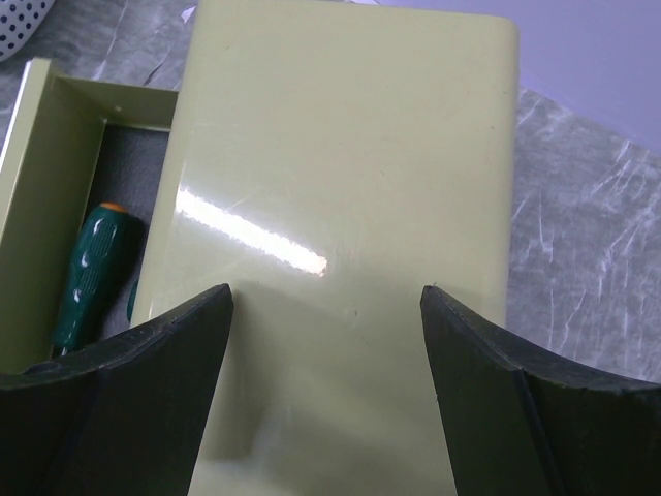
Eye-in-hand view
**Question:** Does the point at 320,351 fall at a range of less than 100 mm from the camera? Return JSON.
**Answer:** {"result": false}

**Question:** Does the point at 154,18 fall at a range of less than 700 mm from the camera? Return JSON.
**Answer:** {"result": true}

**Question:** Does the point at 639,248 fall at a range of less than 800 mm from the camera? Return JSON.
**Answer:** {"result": true}

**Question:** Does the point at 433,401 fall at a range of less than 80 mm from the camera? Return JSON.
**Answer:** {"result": false}

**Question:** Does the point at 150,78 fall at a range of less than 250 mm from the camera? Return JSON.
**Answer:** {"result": false}

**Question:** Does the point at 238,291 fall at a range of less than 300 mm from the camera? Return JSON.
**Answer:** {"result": true}

